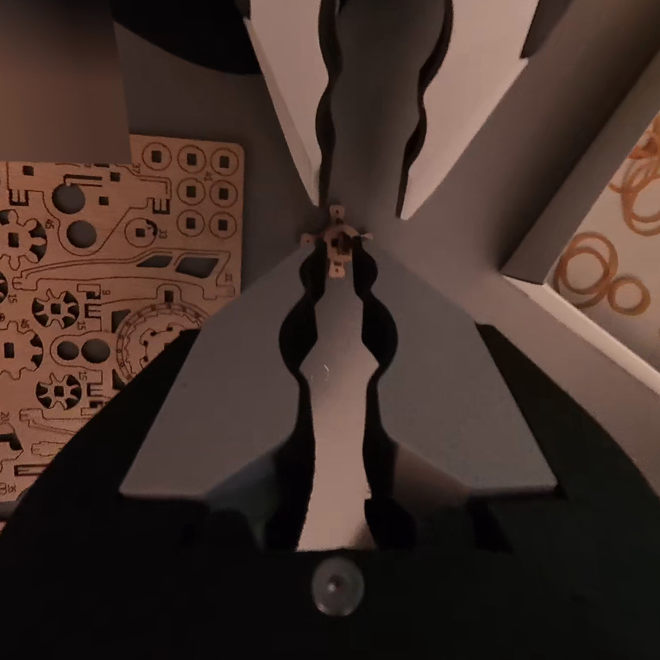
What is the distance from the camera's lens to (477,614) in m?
0.052

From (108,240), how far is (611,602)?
17.6 cm

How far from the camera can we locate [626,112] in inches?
6.56

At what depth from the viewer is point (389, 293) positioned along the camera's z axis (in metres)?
0.106

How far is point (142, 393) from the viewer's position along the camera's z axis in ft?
0.273

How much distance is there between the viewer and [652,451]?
228mm

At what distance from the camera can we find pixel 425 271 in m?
0.188

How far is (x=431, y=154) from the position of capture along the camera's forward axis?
0.411ft

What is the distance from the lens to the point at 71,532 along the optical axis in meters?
0.064

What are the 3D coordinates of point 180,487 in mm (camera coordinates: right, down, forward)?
(-22, 22, 69)

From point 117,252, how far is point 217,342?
0.101 meters

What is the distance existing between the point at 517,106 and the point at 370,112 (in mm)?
64

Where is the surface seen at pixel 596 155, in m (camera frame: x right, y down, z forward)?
(0.111, -0.075, 0.170)

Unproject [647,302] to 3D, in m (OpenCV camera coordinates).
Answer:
(0.150, -0.016, 0.200)

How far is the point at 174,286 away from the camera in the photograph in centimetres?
17.5
